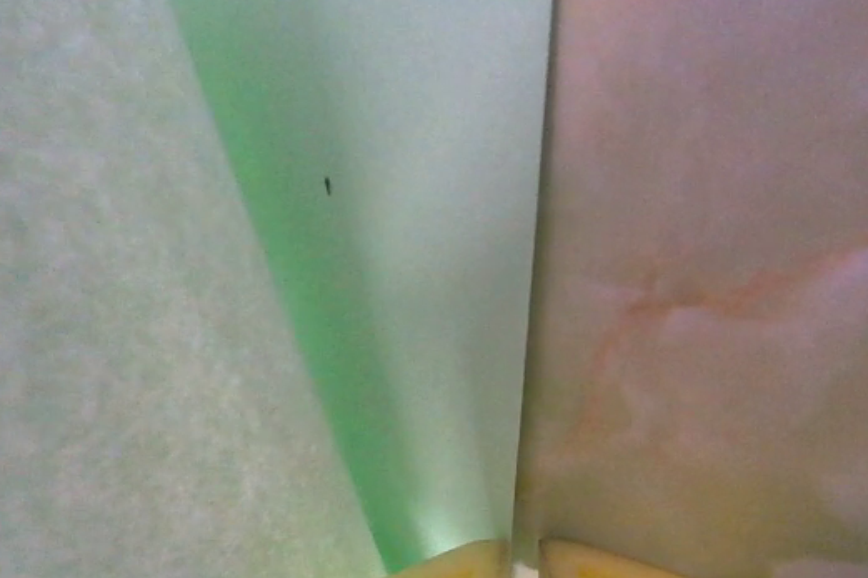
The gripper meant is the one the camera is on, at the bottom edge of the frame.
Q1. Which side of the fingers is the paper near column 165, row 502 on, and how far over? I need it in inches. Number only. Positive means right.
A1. -1.9

